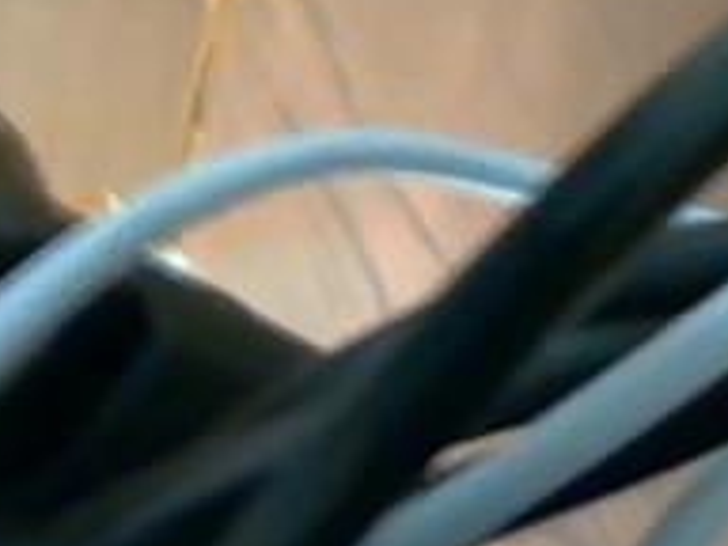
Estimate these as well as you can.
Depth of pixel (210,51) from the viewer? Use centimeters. 86.7 cm.
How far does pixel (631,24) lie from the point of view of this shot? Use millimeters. 354 mm.
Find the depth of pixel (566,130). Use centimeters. 38.7 cm.
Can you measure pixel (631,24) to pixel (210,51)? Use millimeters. 549 mm.
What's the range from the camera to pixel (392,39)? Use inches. 21.4 in.
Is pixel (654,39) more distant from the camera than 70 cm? Nope.
